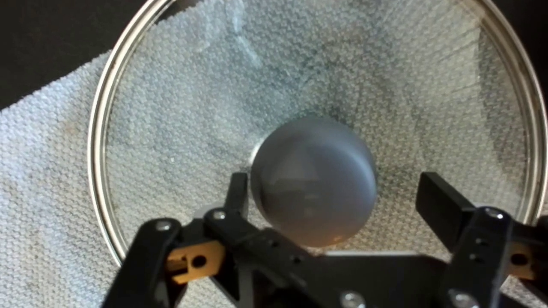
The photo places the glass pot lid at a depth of 7 inches.
